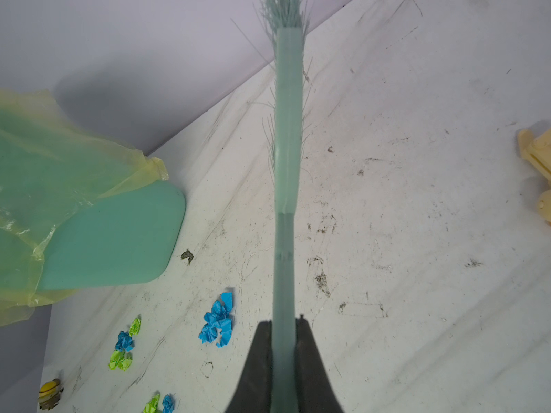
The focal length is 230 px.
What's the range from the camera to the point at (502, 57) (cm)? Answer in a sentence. I'd estimate 24.8 centimeters.
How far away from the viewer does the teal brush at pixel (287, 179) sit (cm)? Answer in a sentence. I'd estimate 9.1 centimeters.
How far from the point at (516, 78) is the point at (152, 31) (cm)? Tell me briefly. About 50.3 centimeters apart.
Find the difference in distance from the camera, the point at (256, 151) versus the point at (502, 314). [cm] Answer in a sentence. My estimate is 19.6 centimeters.
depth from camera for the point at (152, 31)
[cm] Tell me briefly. Looks like 38.1 centimeters.
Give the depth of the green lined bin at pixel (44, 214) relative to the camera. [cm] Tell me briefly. Depth: 27.0 centimeters.
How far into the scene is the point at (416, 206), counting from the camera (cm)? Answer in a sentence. I'd estimate 25.9 centimeters.
